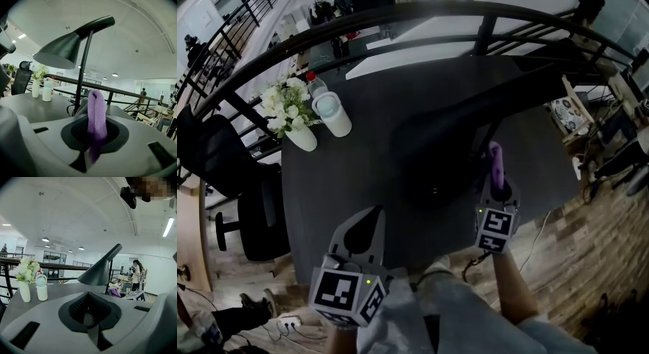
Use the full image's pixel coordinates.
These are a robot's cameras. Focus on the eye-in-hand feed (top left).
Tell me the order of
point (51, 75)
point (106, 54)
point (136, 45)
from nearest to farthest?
point (51, 75) → point (136, 45) → point (106, 54)

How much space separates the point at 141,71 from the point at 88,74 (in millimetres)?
6225

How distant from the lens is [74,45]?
137 mm

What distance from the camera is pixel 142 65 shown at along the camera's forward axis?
239.6cm

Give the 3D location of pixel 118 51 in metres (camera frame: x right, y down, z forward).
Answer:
(1.995, -2.599, 2.809)

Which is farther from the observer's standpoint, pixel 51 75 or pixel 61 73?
pixel 61 73

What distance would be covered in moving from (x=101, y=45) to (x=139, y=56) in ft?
9.068

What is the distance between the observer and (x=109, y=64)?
480.2 centimetres

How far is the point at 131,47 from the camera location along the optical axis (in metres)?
1.928

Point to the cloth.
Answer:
(96, 118)

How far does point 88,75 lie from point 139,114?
7376 millimetres

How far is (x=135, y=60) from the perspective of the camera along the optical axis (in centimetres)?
278.3

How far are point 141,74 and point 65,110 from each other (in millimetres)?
4679

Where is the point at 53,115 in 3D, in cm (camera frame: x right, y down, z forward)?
(-23.6, 18.0, 30.2)

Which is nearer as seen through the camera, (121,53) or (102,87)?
(102,87)

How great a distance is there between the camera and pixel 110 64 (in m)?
4.732

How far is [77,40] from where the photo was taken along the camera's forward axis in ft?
0.447

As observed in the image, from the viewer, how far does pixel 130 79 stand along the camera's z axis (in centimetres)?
389.4
